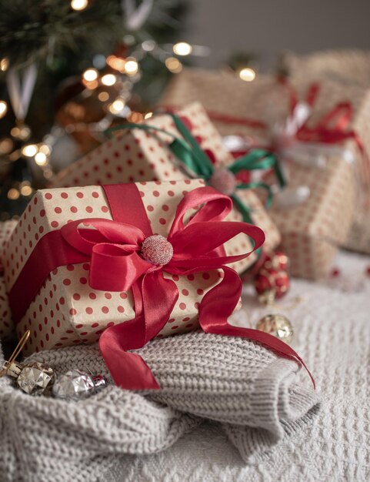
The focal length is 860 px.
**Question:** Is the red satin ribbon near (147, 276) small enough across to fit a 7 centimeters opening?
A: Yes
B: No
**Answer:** B

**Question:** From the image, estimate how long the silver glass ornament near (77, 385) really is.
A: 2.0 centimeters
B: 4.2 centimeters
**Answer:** B

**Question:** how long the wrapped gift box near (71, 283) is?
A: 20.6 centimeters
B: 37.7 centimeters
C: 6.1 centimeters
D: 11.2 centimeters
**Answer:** A

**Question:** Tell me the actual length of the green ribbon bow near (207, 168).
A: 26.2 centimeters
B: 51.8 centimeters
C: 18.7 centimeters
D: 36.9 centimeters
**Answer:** C

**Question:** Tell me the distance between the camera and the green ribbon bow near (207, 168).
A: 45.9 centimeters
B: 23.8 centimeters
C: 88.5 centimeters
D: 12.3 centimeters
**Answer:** C

